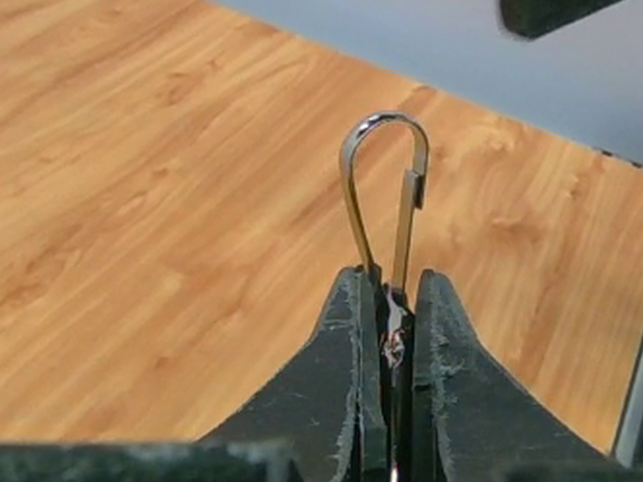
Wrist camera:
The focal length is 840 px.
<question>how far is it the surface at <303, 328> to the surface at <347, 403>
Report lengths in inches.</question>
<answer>Somewhere around 17.3 inches.</answer>
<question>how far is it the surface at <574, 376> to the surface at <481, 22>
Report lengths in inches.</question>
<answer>Somewhere around 16.1 inches.</answer>
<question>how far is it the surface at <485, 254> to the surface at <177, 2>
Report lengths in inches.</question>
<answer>Somewhere around 17.1 inches.</answer>
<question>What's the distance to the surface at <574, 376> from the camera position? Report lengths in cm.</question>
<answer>The camera is 53.9 centimeters from the surface at <574, 376>.</answer>
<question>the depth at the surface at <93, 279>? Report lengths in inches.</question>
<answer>21.7 inches.</answer>
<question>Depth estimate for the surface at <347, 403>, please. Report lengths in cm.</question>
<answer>Maybe 8.8 centimeters.</answer>
